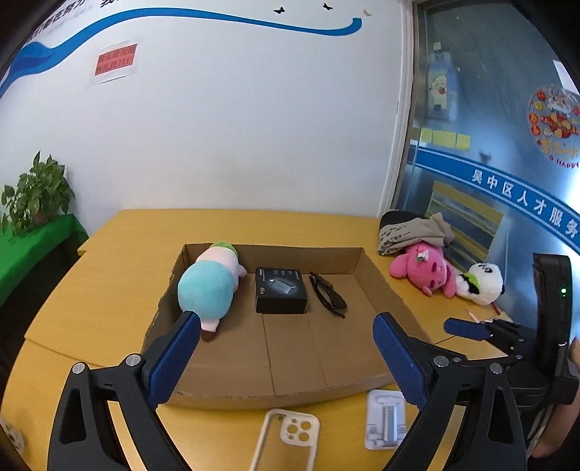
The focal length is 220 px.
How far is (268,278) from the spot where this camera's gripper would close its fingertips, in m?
0.328

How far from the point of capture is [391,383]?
0.302 m

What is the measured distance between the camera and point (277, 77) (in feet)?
2.353

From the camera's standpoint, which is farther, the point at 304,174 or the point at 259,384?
the point at 304,174

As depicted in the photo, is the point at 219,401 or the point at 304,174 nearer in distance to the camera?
the point at 219,401

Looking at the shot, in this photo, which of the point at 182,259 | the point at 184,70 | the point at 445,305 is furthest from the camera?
the point at 184,70

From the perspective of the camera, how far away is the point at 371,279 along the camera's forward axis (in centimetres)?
50.1

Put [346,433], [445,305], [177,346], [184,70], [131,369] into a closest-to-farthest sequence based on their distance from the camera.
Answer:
[131,369]
[177,346]
[346,433]
[445,305]
[184,70]

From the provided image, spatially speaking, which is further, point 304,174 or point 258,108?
point 304,174

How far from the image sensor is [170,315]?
1.083 ft

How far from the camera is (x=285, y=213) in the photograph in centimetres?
99.7

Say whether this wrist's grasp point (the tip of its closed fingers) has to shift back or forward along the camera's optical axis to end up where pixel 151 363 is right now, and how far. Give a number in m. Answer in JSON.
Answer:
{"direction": "back", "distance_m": 0.067}

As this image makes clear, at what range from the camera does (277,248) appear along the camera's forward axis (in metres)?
0.514

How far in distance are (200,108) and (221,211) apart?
0.455 meters

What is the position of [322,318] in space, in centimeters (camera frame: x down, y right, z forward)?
(14.1, 7.3, 43.7)

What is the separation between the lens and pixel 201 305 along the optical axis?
12.92 inches

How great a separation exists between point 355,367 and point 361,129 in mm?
974

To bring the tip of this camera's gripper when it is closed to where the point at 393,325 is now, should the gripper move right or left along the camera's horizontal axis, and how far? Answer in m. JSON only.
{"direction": "right", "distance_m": 0.050}

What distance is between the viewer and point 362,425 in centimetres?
23.8

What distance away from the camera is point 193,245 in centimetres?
47.3

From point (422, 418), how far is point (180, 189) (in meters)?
1.010

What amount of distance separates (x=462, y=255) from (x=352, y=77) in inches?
36.13

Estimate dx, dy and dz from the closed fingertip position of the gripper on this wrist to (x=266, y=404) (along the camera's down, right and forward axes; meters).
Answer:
(0.161, -0.026, 0.101)

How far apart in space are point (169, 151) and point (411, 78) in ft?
4.074

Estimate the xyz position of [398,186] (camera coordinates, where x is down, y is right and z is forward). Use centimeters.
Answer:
(-33.7, 60.1, 106.0)

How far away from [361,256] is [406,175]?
2.526ft

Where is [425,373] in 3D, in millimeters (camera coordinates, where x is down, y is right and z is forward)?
(44, 49, 59)
